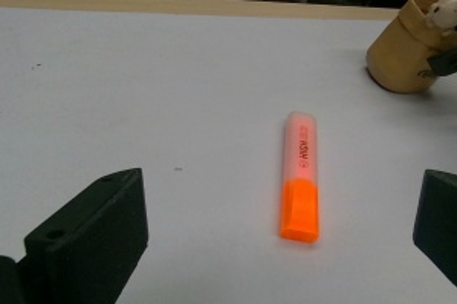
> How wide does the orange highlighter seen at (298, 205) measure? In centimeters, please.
~2.4 cm.
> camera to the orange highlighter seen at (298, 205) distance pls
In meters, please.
~0.213 m.
